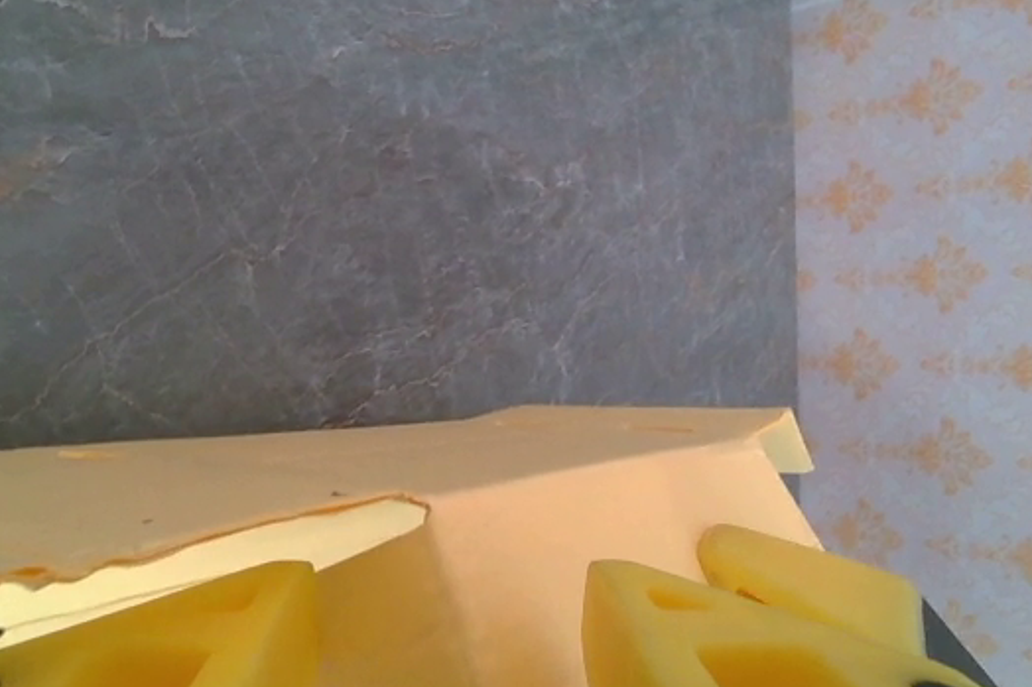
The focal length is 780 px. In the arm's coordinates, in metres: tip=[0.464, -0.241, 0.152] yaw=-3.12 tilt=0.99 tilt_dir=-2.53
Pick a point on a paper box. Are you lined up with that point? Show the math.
Paper box: at (451, 534)
Spot straight below the gripper: (374, 576)
Offset right in the picture ≈ 0.011 m
Offset up in the picture ≈ 0.005 m
Picture right, in the arm's axes = (cos(yaw), sin(yaw)) = (cos(-3.12), sin(-3.12)) = (-1.000, -0.022)
Picture up, in the arm's axes = (-sin(yaw), cos(yaw)) = (0.022, -1.000)
Move = offset right · picture right + offset up · picture up = 0.011 · (-1.000, -0.022) + 0.005 · (0.022, -1.000) = (-0.011, -0.005) m
Target = tip + move = (0.464, -0.241) + (-0.011, -0.005) = (0.453, -0.246) m
Length of the move = √((-0.011)² + (-0.005)²) = 0.012 m
Lined up (within 0.02 m)? 0.012 < 0.02, so yes
